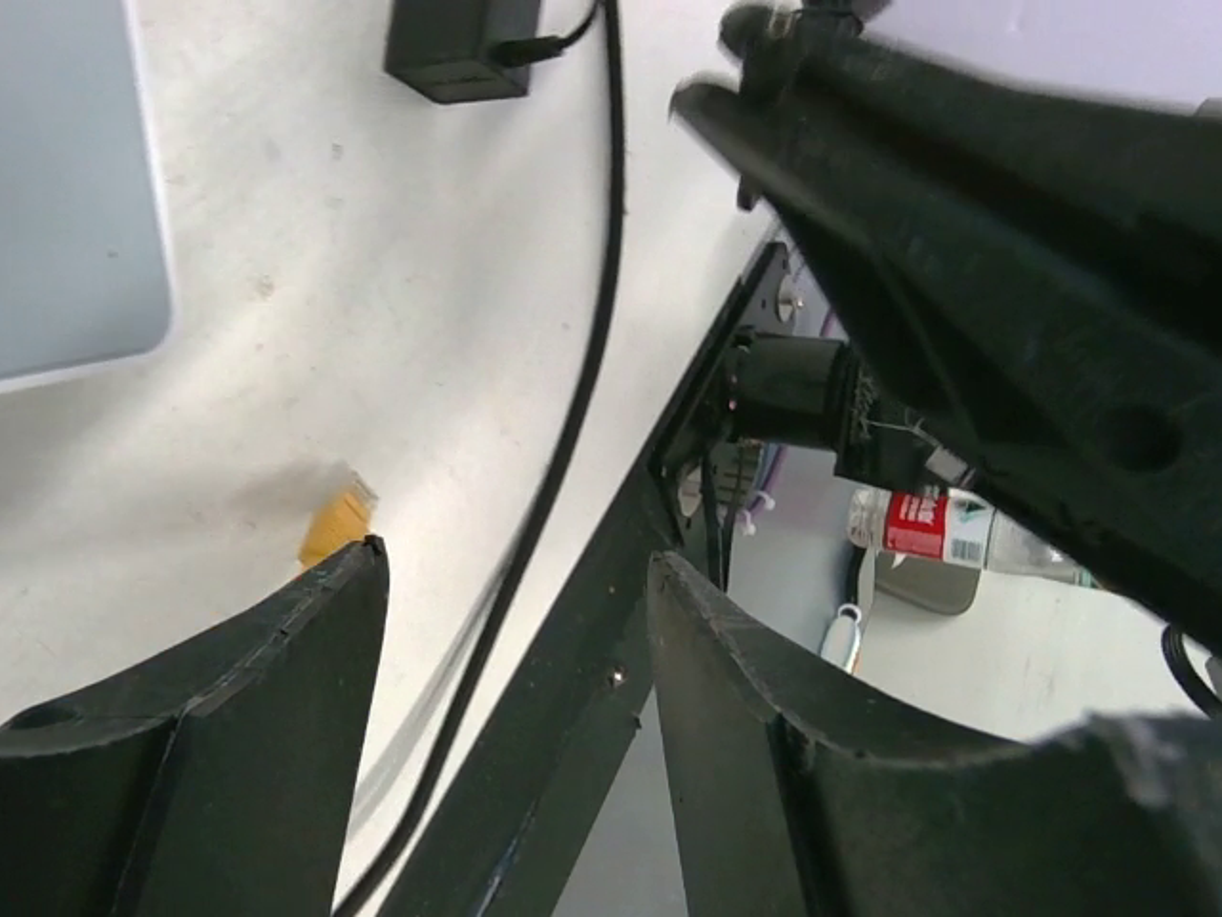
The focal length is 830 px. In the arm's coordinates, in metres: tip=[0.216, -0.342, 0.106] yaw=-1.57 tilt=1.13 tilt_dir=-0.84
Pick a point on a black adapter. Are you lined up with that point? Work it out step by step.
Black adapter: at (442, 58)
Where the gripper would land if lowered vertically: (190, 487)
Gap right in the image ≈ 0.077 m
Gap up in the image ≈ 0.109 m
Image right, in the arm's axes = (cos(yaw), sin(yaw)) = (cos(-1.57), sin(-1.57)) = (0.001, -1.000)
Image up, in the arm's axes = (-sin(yaw), cos(yaw)) = (1.000, 0.001)
Move = gap right × image right + gap up × image up = 0.077 × (0.001, -1.000) + 0.109 × (1.000, 0.001) = (0.109, -0.077) m
New position = tip + move = (0.216, -0.342) + (0.109, -0.077) = (0.325, -0.419) m
Length of the move = √(0.109² + (-0.077)²) = 0.133 m
Lined up (within 0.02 m)? 0.133 ≥ 0.02, so no
